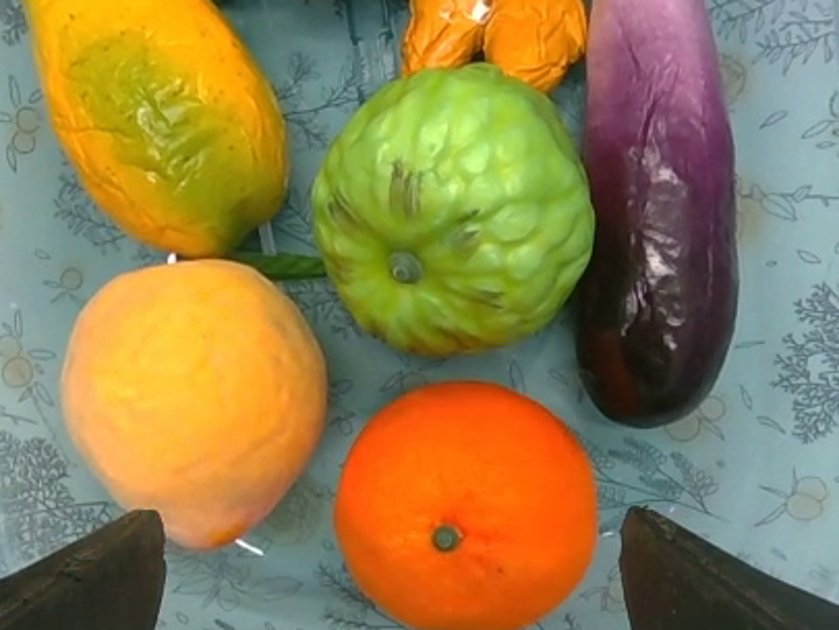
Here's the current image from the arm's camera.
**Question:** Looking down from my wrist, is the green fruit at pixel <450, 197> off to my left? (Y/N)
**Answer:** N

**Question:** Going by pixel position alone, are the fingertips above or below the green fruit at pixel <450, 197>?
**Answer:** Below

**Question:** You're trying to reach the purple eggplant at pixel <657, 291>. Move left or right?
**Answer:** Right

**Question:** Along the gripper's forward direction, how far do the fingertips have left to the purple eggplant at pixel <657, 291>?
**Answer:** 85 millimetres

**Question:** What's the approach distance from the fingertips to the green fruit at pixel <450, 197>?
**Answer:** 78 millimetres

